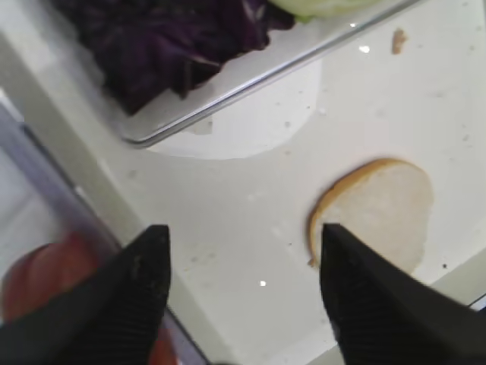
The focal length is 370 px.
**Is the cabbage at (x=168, y=45) beyond where the jaws end up after a 8.7 cm advance along their pointing direction?**
no

**How far to the side of the end effector does the cabbage at (x=168, y=45) lie? Reply in plain English.**
In the left-right direction, the cabbage at (x=168, y=45) is displaced from the claw by 3.0 cm left.

**Report the cabbage at (x=168, y=45)'s offset above or below the gripper's aim line in the gripper's frame. Reply in plain English.**
For the arm to point straight at the cabbage at (x=168, y=45), its up/down shift in the gripper's own frame is 6.0 cm up.

